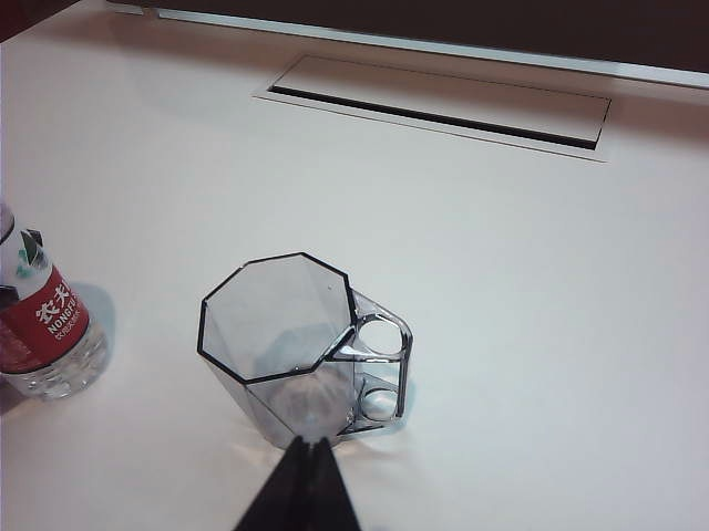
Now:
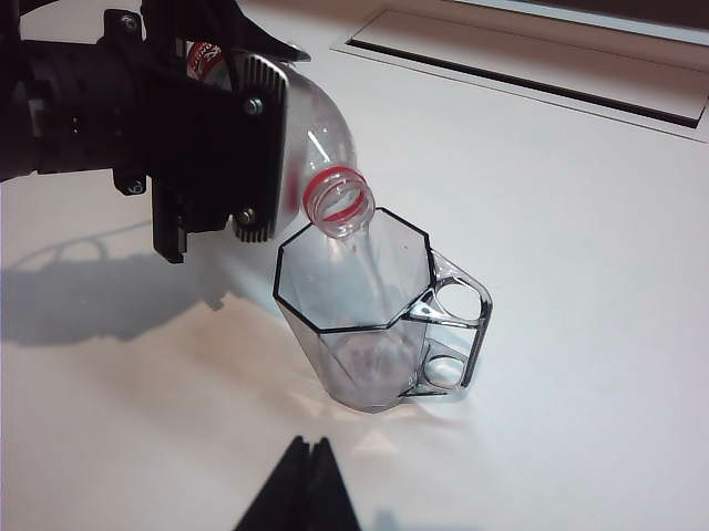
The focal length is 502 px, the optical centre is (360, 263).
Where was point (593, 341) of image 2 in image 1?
[517, 358]
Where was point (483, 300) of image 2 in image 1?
[403, 333]
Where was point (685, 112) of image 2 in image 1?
[584, 135]
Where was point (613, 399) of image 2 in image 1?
[539, 412]
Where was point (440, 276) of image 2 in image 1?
[361, 314]
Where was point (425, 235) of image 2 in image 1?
[344, 275]
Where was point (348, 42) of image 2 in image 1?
[270, 89]
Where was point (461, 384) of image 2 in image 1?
[396, 415]
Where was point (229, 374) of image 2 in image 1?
[166, 433]
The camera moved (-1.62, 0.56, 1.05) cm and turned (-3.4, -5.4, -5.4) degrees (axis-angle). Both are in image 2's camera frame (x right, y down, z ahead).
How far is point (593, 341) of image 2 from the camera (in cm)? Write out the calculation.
In image 1: (517, 358)
Lens distortion: small
Corrected for the turn = (517, 358) rotated by (3.4, 5.4, 5.4) degrees = (560, 347)
Shift in x = 560 - 593 = -33 px
Pixels from centre = 560 - 360 = 200 px
Depth = (focal length · move right - pixels from centre · move ahead) / shift = (502 · (-1.62) - 200 · 1.05) / (-33) = (-813.24 - 210) / (-33) = -1023.24 / (-33) = 31.0 cm
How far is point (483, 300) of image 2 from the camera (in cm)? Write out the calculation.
In image 1: (403, 333)
Lens distortion: small
Corrected for the turn = (403, 333) rotated by (3.4, 5.4, 5.4) degrees = (445, 310)
Shift in x = 445 - 483 = -38 px
Pixels from centre = 445 - 360 = 85 px
Depth = (focal length · move right - pixels from centre · move ahead) / shift = (502 · (-1.62) - 85 · 1.05) / (-38) = (-813.24 - 89.25) / (-38) = -902.49 / (-38) = 23.7 cm
